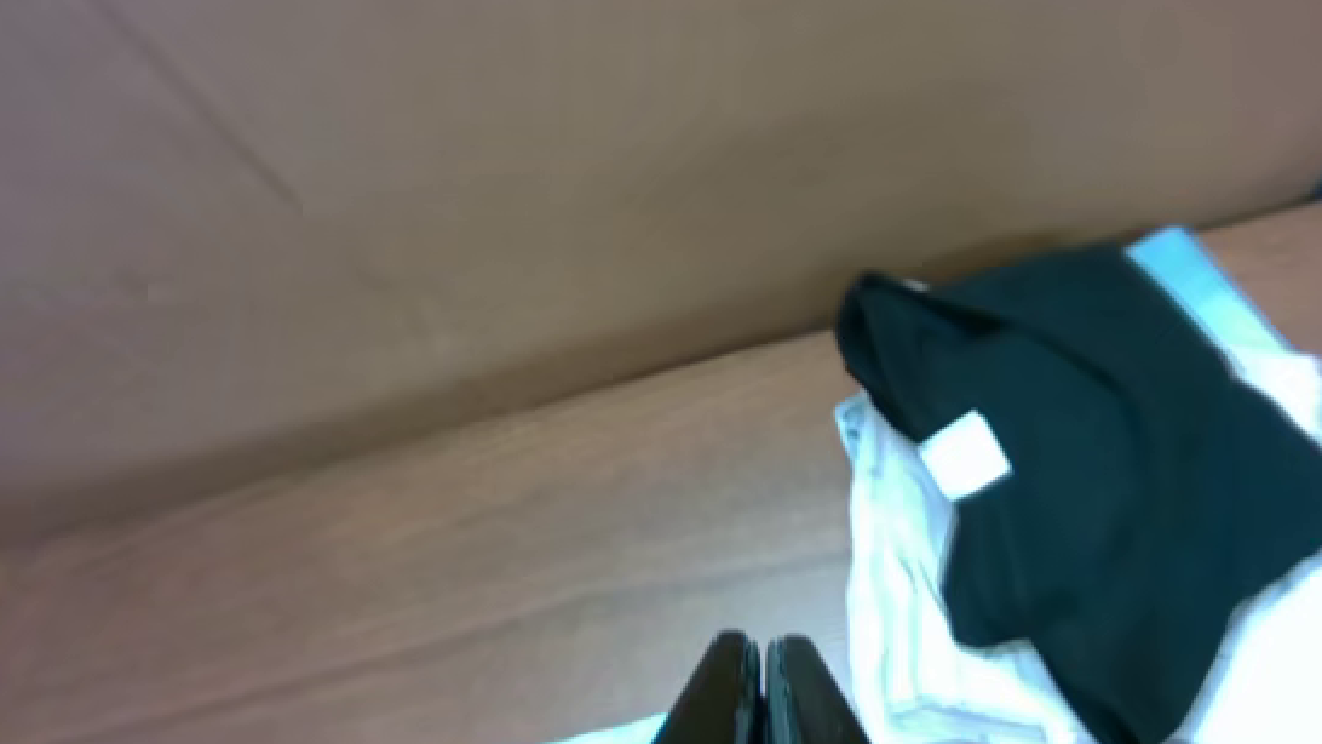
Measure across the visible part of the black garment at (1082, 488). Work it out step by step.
Actual size: about 22.1 cm
Endpoints: (864, 278), (1226, 626)
Apparent size = sqrt((1226 - 864)^2 + (626 - 278)^2) = 502 px
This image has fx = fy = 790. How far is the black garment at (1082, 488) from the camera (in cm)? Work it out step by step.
Depth = focal length * actual size / apparent size = 790 * 22.1 / 502 = 34.8 cm
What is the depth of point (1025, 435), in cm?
34.7
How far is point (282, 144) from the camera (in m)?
0.342
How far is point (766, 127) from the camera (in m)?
0.406
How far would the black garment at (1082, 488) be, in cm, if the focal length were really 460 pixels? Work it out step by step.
Depth = focal length * actual size / apparent size = 460 * 22.1 / 502 = 20.3 cm
